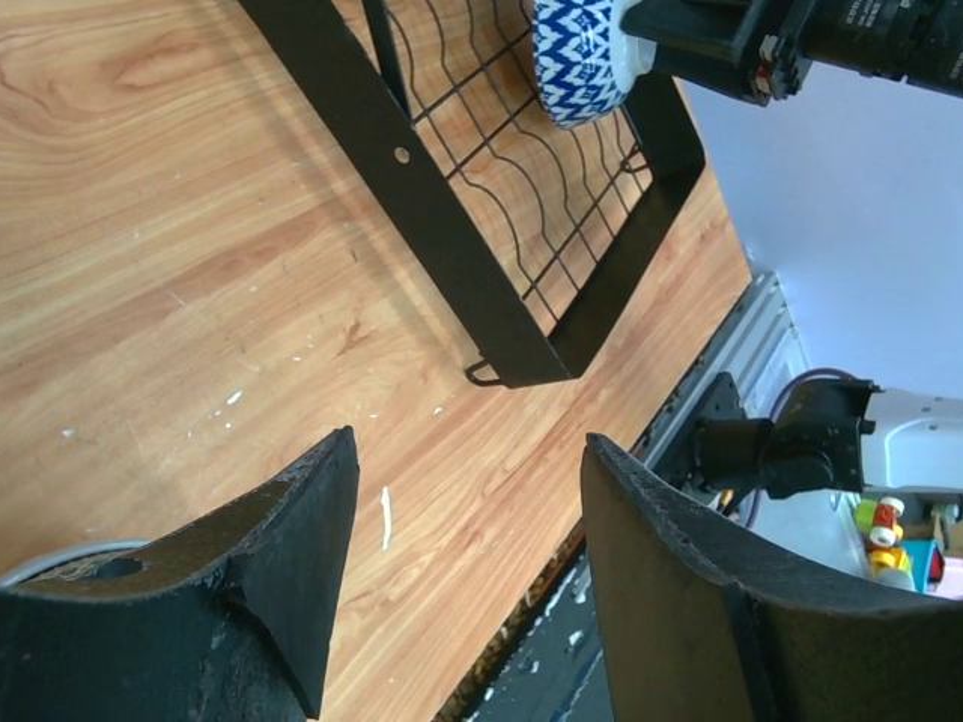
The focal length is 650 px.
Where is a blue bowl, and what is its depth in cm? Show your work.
Position in the image: (589, 59)
Edges: (534, 63), (652, 63)
Span in pixels = 652 − 534 = 118 px
Real span ≈ 7.9 cm
Distance = focal length × real span / span in pixels = 650 × 7.9 / 118 = 43.5 cm
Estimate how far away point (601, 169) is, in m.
0.533
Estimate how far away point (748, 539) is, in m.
0.088
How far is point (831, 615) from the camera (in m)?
0.046
